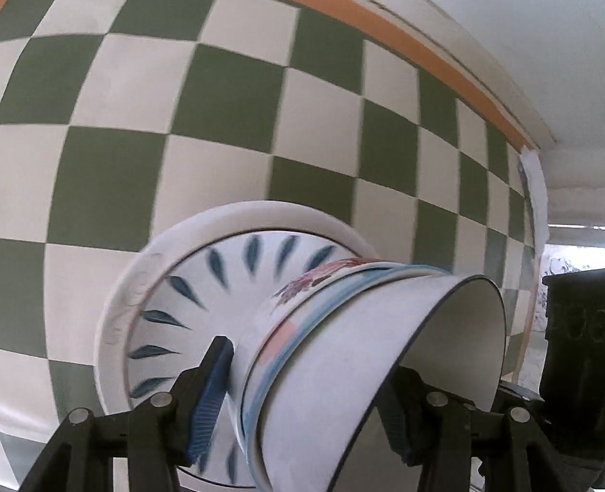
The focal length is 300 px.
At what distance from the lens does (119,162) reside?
6.36 inches

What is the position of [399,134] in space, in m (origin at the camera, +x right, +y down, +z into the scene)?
(0.094, -0.110, 0.264)

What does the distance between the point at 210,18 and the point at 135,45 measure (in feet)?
0.211

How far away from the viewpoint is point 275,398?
7.9 centimetres

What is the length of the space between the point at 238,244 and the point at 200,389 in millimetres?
90

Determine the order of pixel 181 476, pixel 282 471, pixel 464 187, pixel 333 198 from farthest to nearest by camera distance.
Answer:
pixel 464 187
pixel 333 198
pixel 181 476
pixel 282 471

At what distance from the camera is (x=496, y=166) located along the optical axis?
1.172 feet

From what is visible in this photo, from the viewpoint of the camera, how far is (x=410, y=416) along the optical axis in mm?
69

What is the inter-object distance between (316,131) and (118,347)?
0.669 feet

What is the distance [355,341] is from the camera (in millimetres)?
73

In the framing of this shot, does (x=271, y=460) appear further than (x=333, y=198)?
No

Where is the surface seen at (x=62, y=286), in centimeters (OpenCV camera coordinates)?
(-15.6, 2.4, 14.5)

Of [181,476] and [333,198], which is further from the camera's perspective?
[333,198]

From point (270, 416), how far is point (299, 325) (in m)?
0.030

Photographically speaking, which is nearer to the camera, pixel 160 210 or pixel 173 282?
pixel 173 282

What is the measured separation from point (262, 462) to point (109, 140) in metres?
0.200

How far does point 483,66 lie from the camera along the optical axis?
0.316 m

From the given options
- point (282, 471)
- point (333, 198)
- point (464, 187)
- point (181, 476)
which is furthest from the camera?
point (464, 187)

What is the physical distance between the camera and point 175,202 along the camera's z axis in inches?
7.08

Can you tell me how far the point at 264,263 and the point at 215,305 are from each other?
3.9 centimetres

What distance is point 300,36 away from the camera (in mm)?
215

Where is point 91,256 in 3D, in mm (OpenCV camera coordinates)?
(-135, 5, 155)

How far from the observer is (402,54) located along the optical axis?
269 mm
